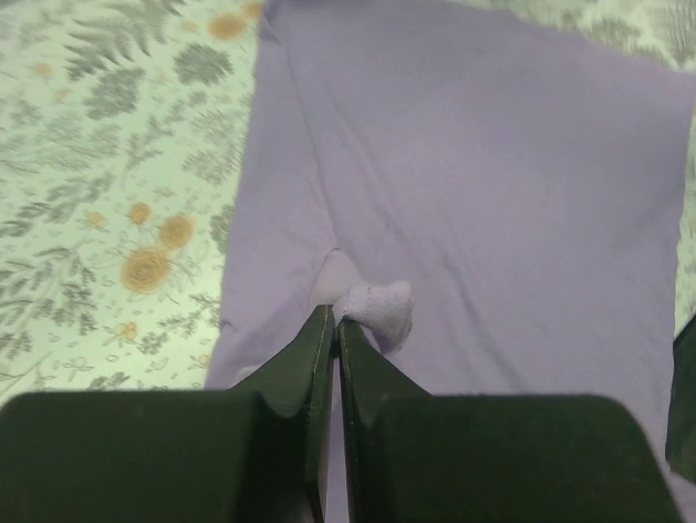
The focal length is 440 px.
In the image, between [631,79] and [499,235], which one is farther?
[631,79]

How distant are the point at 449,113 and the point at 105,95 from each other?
1.127 feet

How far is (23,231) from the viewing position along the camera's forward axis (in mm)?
361

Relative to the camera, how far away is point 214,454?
31mm

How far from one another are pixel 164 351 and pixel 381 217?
0.688 ft

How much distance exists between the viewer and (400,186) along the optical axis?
400mm

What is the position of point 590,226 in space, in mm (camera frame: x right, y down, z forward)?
(220, -32, 396)

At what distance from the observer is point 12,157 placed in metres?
0.39

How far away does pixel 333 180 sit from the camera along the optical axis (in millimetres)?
398

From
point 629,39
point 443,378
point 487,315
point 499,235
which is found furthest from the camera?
point 629,39

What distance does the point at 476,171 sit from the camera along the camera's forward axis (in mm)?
412

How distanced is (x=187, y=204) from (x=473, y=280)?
256mm

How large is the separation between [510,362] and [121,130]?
1.333 feet

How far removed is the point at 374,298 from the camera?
0.454 feet

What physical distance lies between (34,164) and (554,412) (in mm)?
477

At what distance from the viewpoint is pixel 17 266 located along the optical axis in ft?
1.14

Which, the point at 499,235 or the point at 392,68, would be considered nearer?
the point at 499,235

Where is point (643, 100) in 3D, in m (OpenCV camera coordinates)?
(0.312, -0.170, 0.460)

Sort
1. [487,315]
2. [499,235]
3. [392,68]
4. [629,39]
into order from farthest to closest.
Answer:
[629,39] > [392,68] > [499,235] > [487,315]

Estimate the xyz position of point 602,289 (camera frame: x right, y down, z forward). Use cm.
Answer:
(21.7, 2.4, 37.2)

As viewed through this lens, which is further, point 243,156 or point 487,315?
point 243,156

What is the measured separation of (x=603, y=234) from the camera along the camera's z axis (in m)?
0.39

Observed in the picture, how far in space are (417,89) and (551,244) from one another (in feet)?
0.67
